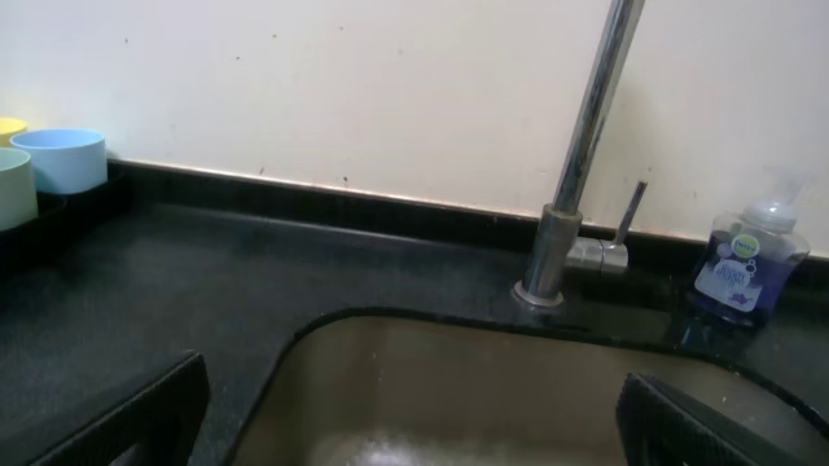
<question>Which way is the faucet near (562,250), left or right of the gripper jaws? Reply in plain English.</question>
<answer>Confirmed: right.</answer>
<question>Along the approach axis only, how far from the fingertips to the faucet near (562,250)? (in centimetres) Reply in plain English.</question>
<answer>Roughly 28cm.</answer>
